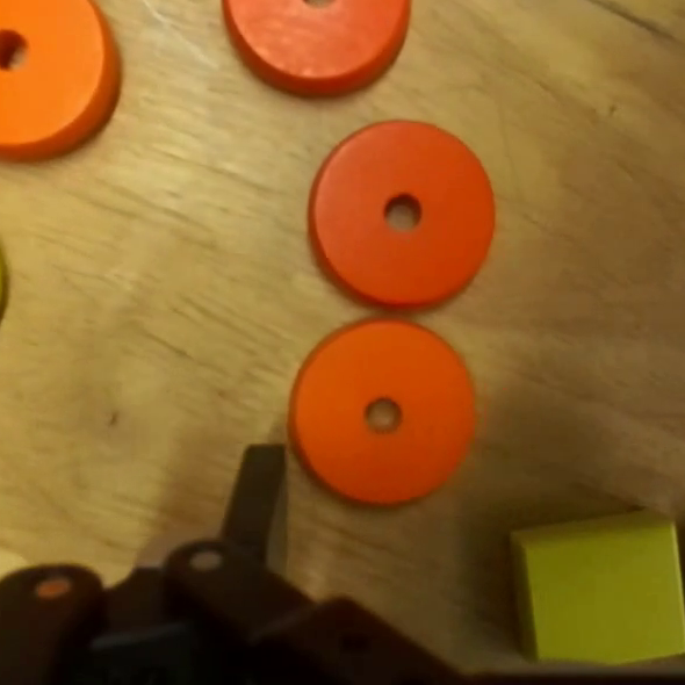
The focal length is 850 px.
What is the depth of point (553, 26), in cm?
17.5
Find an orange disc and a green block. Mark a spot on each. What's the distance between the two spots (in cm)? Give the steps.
Orange disc: pixel (15, 67), depth ≈ 16.6 cm
Green block: pixel (599, 582), depth ≈ 16.6 cm
Offset across the image ≈ 15.2 cm
Depth offset = 16.6 − 16.6 = 0.0 cm
Distance = √(offset across the image² + depth offset²) = √(15.2² + 0.0²) = 15.2 cm
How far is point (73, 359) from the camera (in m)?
0.170
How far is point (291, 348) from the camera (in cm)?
17.4
